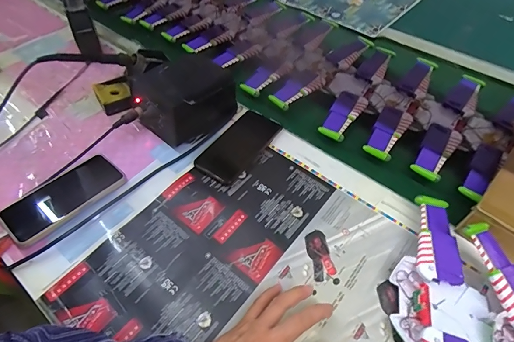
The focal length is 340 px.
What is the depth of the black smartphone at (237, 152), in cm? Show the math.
Edge pixels: (208, 175), (268, 119)
Physical size across the view ≈ 14.0 cm
Size in pixels = sqrt((268 - 208)^2 + (175 - 119)^2) = 82 px
Depth = focal length * physical size / size in pixels = 340 * 14.0 / 82 = 58.0 cm
